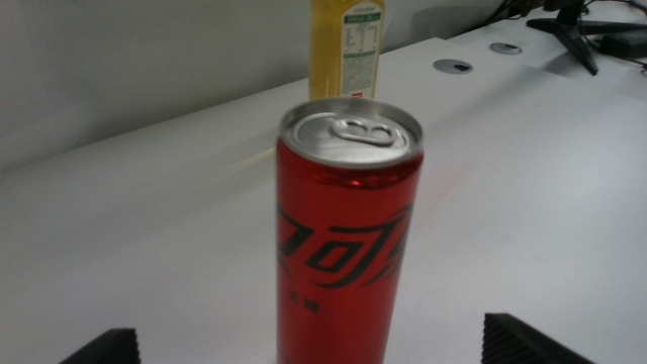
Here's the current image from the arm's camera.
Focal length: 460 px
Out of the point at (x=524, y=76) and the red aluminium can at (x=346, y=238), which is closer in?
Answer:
Pretty sure it's the red aluminium can at (x=346, y=238).
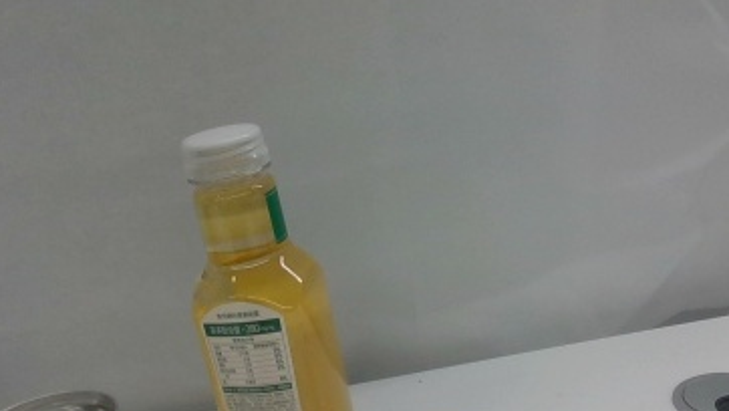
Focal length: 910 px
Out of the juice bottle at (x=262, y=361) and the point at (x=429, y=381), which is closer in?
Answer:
Pretty sure it's the juice bottle at (x=262, y=361).
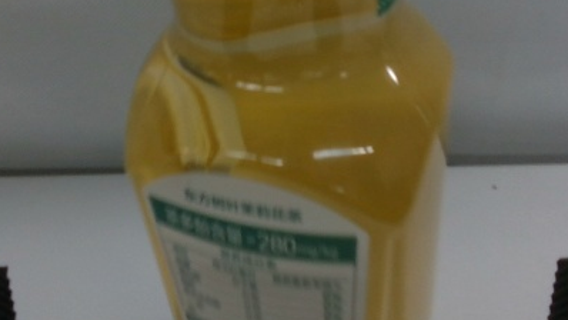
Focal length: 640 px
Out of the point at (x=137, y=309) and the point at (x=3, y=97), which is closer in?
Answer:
Pretty sure it's the point at (x=137, y=309).
